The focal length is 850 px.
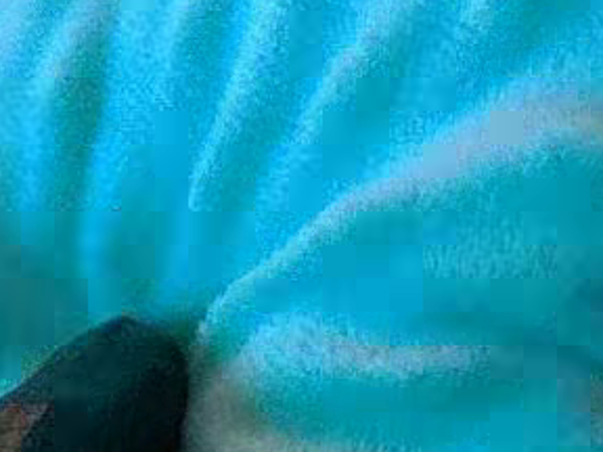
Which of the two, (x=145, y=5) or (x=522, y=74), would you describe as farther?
(x=145, y=5)

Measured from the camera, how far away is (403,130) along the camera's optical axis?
0.275ft

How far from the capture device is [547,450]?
0.07m

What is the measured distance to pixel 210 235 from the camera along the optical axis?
9.9 cm

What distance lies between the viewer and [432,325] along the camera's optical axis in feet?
0.25

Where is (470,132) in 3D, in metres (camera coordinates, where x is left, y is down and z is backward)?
(-0.015, -0.008, -0.076)

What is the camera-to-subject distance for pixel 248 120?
9.6cm

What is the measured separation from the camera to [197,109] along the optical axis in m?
0.10

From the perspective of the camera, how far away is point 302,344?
3.21 inches

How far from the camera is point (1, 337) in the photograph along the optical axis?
0.11m

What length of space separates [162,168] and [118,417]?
0.110ft

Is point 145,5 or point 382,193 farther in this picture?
point 145,5

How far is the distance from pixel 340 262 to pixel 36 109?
4.9 cm

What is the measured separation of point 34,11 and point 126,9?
1.6cm

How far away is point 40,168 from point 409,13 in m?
0.05

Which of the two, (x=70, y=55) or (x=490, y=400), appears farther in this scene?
(x=70, y=55)

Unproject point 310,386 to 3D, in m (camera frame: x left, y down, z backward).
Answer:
(-0.001, 0.015, -0.079)

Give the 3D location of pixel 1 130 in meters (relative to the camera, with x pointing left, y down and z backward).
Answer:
(0.037, -0.011, -0.112)

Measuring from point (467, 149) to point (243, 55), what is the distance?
0.106ft

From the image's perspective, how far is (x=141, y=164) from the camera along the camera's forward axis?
10.4cm
